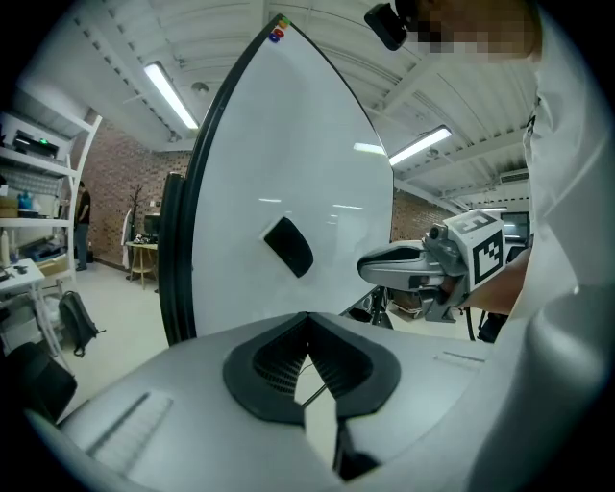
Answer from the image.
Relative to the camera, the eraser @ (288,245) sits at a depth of 28.1 centimeters.
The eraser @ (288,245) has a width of 6.9 centimeters.
